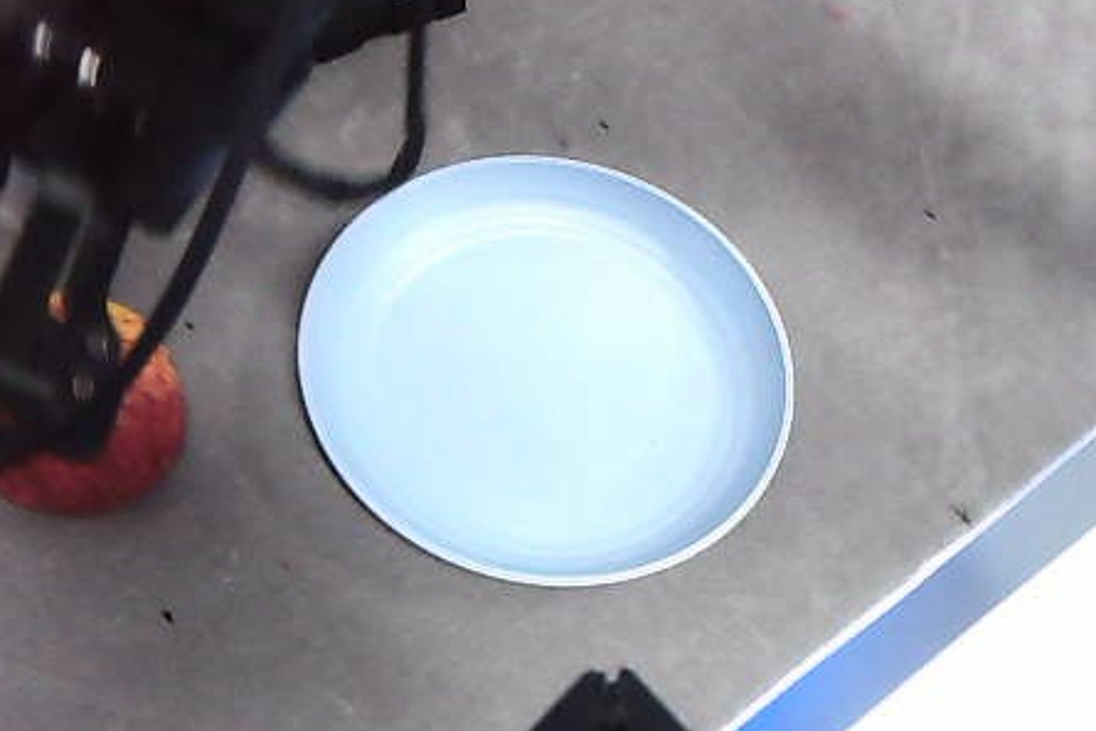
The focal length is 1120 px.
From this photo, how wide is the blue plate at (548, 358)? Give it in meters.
about 0.198 meters
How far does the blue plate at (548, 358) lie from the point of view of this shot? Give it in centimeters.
about 46.5 centimeters
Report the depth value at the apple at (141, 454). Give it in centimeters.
about 38.3 centimeters
